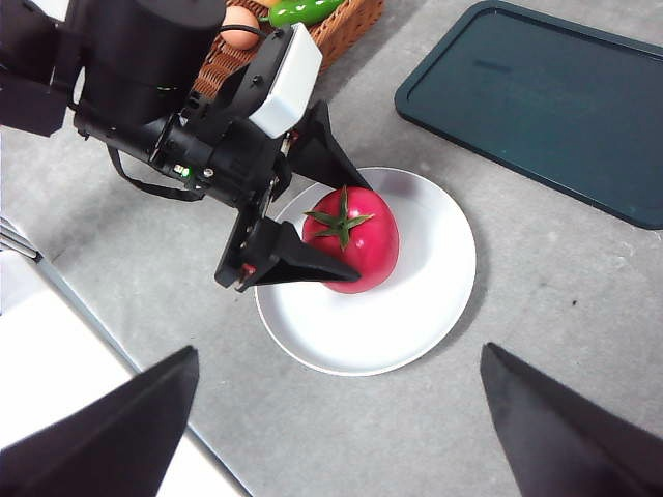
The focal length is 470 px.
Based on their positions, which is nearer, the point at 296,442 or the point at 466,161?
the point at 296,442

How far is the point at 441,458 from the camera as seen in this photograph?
0.320 metres

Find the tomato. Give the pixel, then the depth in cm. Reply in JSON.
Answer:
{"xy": [358, 242], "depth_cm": 32.8}

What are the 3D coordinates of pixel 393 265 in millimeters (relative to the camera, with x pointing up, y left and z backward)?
(-14, -40, -353)

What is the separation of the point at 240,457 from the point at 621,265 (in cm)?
31.7

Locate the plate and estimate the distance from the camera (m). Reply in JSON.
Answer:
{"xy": [434, 279], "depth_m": 0.373}

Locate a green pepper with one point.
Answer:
[299,11]

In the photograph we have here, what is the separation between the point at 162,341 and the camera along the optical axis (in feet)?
1.394

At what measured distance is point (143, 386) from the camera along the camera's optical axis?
0.319ft

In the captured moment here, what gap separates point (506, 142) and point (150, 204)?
0.364 meters

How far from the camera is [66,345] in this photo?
45.4cm

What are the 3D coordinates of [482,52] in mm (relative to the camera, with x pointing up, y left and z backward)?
(192, -140, -461)

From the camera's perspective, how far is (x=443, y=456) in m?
0.321

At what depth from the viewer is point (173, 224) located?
0.483 metres

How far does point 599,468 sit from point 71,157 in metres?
0.639

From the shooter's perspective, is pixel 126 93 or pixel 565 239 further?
pixel 565 239

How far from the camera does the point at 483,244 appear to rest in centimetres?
37.8

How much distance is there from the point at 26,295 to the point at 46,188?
0.460 feet

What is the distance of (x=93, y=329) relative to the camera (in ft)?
1.488

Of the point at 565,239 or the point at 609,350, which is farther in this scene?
the point at 565,239
